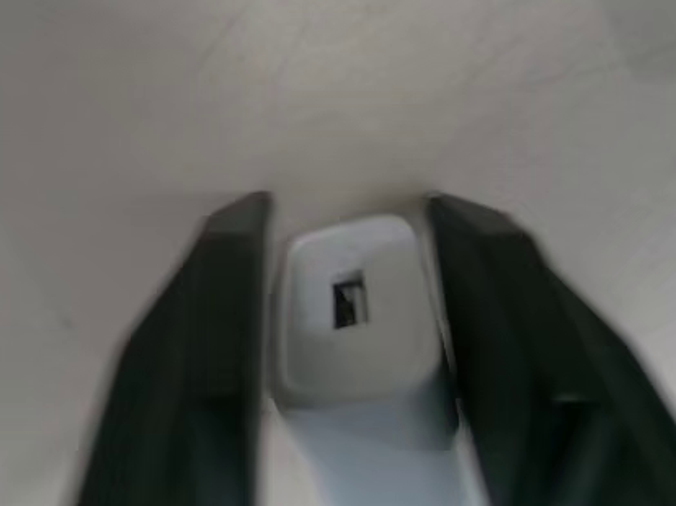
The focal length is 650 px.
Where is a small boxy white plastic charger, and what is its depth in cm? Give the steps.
Position in the image: (353, 320)
Opposite edges: (283, 414), (448, 375)
Size in the image = sqrt((448 - 283)^2 + (414 - 375)^2) = 170 px
Real size: about 2.2 cm
Depth = focal length * real size / size in the image = 650 * 2.2 / 170 = 8.4 cm
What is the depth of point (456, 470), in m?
0.09
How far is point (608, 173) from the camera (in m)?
0.10
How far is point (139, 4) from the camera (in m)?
0.09
